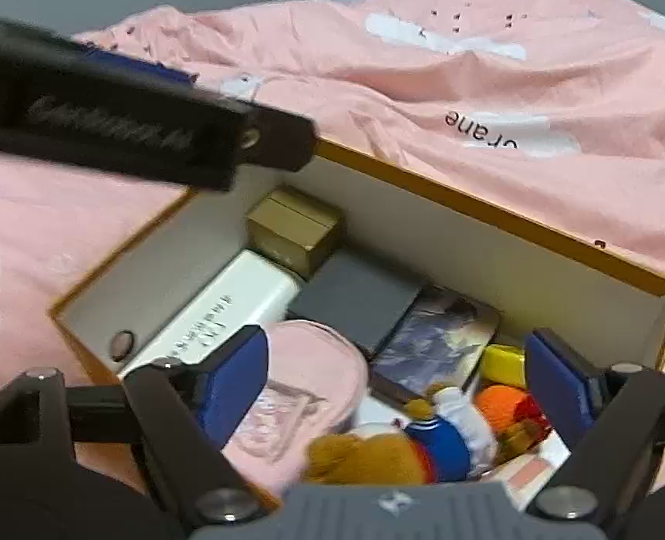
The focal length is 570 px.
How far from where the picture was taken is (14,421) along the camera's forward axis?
0.078m

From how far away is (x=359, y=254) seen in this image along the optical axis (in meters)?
0.431

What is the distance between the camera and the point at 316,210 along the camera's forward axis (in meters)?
0.428

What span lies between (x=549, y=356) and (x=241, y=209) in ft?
1.106

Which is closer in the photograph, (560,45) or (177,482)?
(177,482)

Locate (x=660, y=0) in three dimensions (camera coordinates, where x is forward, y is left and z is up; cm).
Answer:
(151.9, -106.5, 86.8)

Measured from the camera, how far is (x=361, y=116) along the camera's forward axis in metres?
0.530

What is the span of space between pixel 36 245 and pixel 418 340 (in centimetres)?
26.6

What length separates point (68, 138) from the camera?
0.106 metres

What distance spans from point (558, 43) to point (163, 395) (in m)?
0.702

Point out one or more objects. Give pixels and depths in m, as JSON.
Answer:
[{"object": "small gold box", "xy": [294, 229], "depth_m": 0.416}, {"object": "pink pouch", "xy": [316, 384], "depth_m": 0.336}, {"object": "yellow tape measure", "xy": [499, 362], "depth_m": 0.350}, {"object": "plush toy", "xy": [408, 445], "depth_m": 0.295}, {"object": "open box", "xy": [571, 255], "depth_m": 0.326}, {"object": "orange ball", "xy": [503, 403], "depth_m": 0.333}]

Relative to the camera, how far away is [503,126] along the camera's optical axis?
581mm

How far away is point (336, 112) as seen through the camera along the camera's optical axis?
525mm

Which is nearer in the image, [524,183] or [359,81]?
[524,183]

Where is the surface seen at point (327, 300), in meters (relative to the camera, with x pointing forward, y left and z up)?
(0.403, 0.004, -0.021)

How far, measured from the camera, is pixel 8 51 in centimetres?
9.0

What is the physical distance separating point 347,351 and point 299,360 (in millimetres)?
32

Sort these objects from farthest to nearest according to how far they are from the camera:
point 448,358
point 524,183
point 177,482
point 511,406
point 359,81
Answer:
1. point 359,81
2. point 524,183
3. point 448,358
4. point 511,406
5. point 177,482
